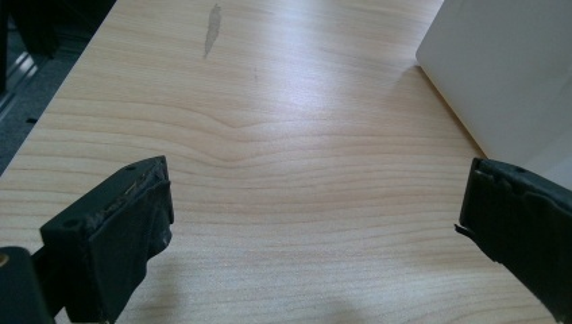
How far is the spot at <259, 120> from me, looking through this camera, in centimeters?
17.5 cm

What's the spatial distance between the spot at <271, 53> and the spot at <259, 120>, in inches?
3.3 in

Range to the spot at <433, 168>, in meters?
0.183 m

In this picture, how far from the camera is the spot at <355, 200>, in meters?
0.151 m

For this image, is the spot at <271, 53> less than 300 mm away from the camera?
Yes

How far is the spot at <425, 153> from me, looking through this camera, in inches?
7.5 in

